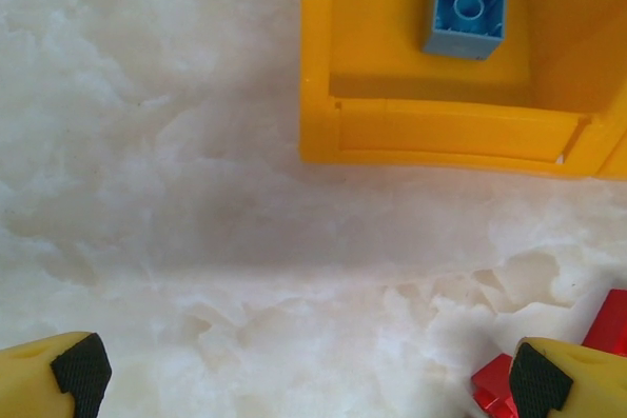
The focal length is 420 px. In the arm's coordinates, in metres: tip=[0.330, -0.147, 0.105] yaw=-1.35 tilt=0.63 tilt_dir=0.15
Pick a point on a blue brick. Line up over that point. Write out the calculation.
Blue brick: at (467, 1)
Spot straight below the gripper: (296, 317)
Gap right in the picture ≈ 0.075 m
Gap up in the picture ≈ 0.140 m
Picture right, in the arm's axes = (cos(yaw), sin(yaw)) = (cos(-1.35), sin(-1.35)) = (0.219, -0.976)
Picture up, in the arm's axes = (-sin(yaw), cos(yaw)) = (0.976, 0.219)
Move = gap right × picture right + gap up × picture up = 0.075 × (0.219, -0.976) + 0.140 × (0.976, 0.219) = (0.153, -0.043) m
New position = tip + move = (0.330, -0.147) + (0.153, -0.043) = (0.483, -0.190) m
Length of the move = √(0.153² + (-0.043)²) = 0.159 m
Lined up before the move (within 0.02 m)? 0.159 ≥ 0.02, so no
